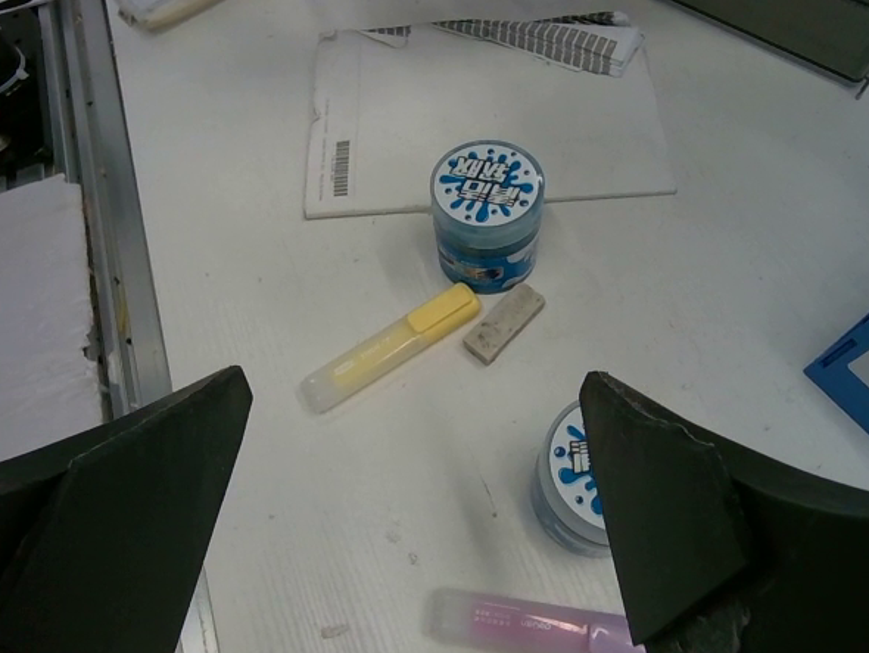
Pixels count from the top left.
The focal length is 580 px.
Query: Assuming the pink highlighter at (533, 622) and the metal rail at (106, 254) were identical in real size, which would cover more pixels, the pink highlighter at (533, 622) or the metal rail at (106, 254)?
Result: The pink highlighter.
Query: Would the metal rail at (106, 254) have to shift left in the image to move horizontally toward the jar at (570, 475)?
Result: No.
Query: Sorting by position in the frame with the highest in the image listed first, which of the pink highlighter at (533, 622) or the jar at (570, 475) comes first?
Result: The jar.
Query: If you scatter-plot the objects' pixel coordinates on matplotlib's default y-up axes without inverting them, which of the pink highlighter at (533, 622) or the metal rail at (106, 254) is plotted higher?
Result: The pink highlighter.
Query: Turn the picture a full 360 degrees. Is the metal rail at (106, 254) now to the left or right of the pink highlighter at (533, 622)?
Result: Left.
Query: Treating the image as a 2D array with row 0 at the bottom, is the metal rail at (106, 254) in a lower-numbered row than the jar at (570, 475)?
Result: No.
